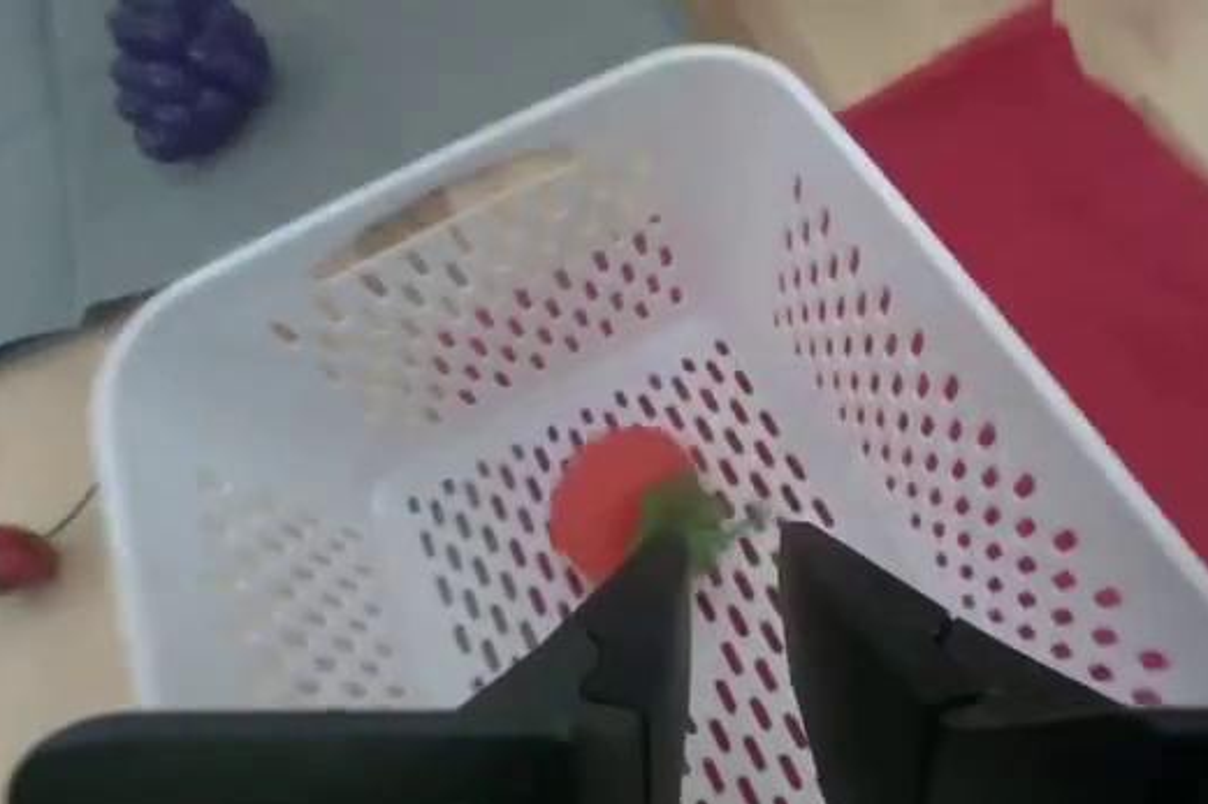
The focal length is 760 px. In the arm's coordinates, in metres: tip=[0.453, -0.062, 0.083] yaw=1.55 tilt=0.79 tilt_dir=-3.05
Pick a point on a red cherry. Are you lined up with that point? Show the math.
Red cherry: pixel (3, 557)
Spot straight below the gripper: (742, 639)
Gap right in the picture ≈ -0.207 m
Gap up in the picture ≈ 0.023 m
Picture right, in the arm's axes = (cos(yaw), sin(yaw)) = (cos(1.55), sin(1.55)) = (0.021, 1.000)
Picture up, in the arm's axes = (-sin(yaw), cos(yaw)) = (-1.000, 0.021)
Move = gap right · picture right + gap up · picture up = -0.207 · (0.021, 1.000) + 0.023 · (-1.000, 0.021) = (-0.027, -0.207) m
Goal = tip + move = (0.453, -0.062) + (-0.027, -0.207) = (0.426, -0.269) m
Distance to move = √((-0.027)² + (-0.207)²) = 0.209 m
Lined up (within 0.02 m)? 0.209 ≥ 0.02, so no
